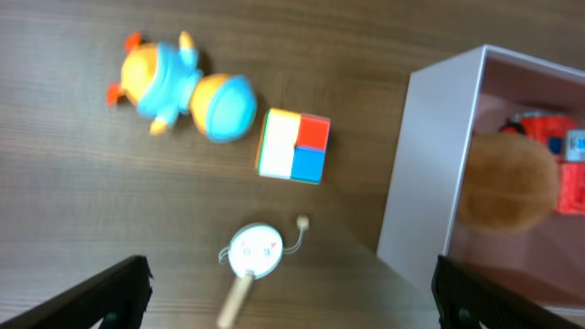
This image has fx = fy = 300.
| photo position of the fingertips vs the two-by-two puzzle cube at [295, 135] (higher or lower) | lower |
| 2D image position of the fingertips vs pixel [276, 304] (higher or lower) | higher |
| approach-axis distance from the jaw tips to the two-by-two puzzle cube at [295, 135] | 0.147 m |
